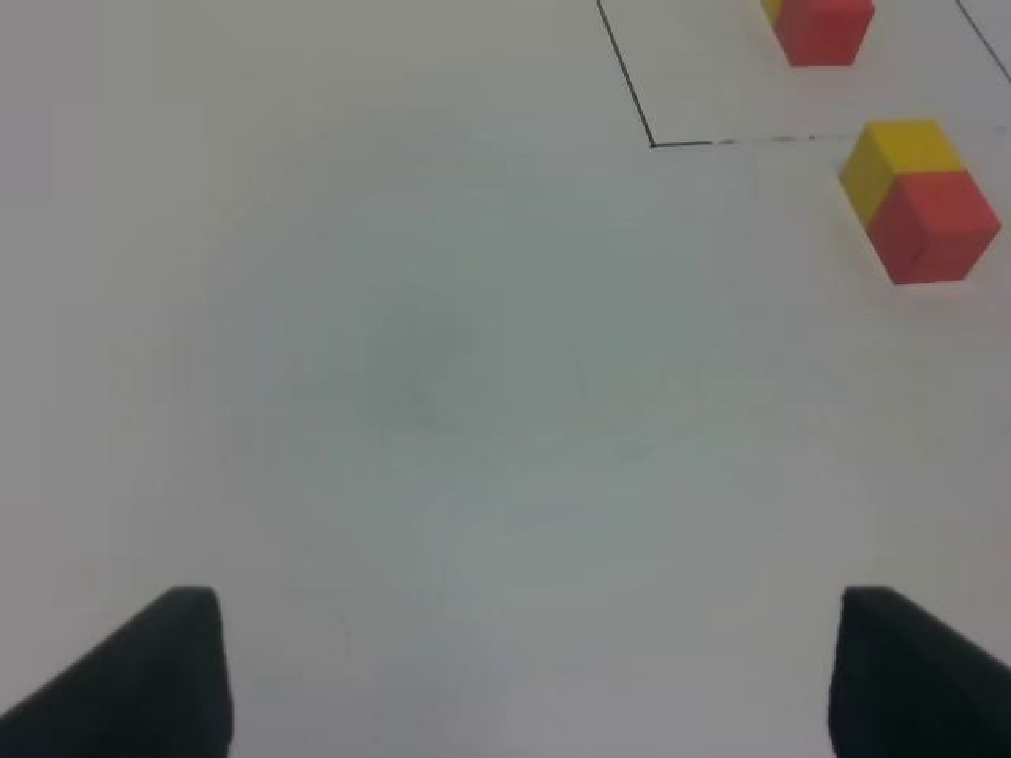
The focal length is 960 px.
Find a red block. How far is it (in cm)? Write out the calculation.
Pixel: (935, 225)
Opposite edges: (931, 172), (938, 279)
Size in the image = √((938 - 931)² + (279 - 172)²) = 107 px
True size ≈ 5.3 cm
Depth = focal length · true size / size in the image = 960 · 5.3 / 107 = 47.6 cm
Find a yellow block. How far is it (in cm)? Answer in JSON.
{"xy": [893, 149], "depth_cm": 49.0}
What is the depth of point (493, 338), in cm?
44.4
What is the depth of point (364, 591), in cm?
36.2
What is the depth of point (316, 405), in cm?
41.4
